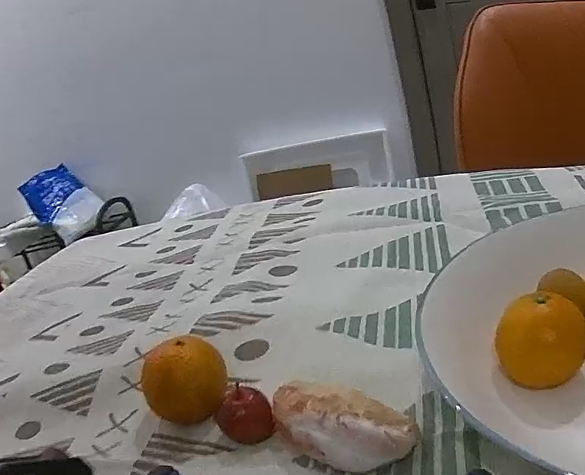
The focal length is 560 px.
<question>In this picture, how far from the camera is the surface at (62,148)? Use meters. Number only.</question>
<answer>1.987</answer>
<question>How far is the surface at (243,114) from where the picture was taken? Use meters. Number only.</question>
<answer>1.781</answer>
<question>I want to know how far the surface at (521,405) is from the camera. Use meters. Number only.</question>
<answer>0.192</answer>
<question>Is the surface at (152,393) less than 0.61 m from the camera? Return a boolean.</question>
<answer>true</answer>
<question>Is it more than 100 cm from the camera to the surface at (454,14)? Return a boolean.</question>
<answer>true</answer>
